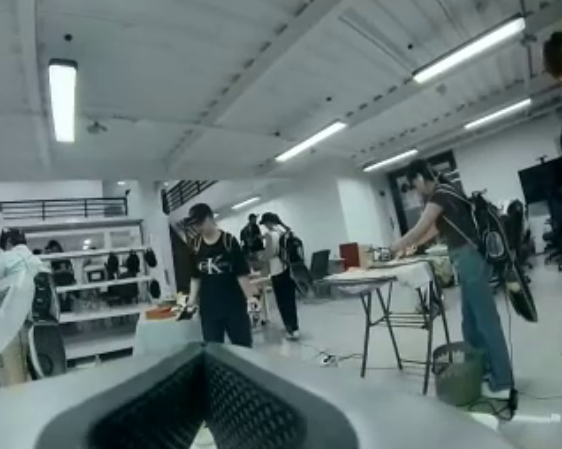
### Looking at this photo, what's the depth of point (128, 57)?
180.9 centimeters.

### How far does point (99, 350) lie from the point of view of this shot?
260.2 centimeters.

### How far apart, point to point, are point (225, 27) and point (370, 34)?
140.9 centimeters.

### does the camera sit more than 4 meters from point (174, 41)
No.

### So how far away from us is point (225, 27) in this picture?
185.1 centimeters.

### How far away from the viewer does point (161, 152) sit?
392.5 centimeters.

